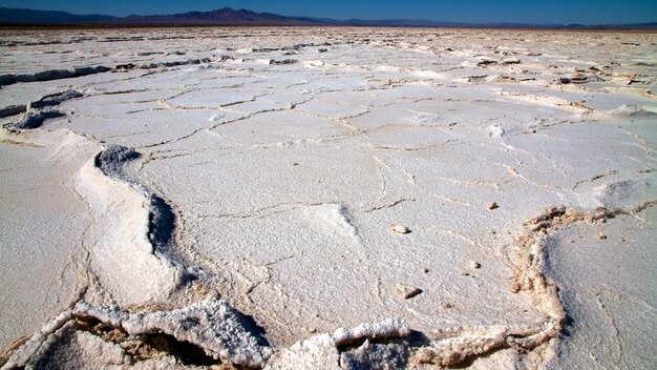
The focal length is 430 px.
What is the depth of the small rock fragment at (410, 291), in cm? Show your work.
Endpoints: (395, 286), (422, 291)
Actual size: about 7.6 cm
Apparent size = sqrt((422 - 395)^2 + (291 - 286)^2) = 27 px
Depth = focal length * actual size / apparent size = 430 * 7.6 / 27 = 121.0 cm
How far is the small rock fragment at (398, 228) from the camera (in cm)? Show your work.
Endpoints: (389, 226), (410, 231)
Actual size: about 8.1 cm
Apparent size = sqrt((410 - 389)^2 + (231 - 226)^2) = 22 px
Depth = focal length * actual size / apparent size = 430 * 8.1 / 22 = 158.3 cm
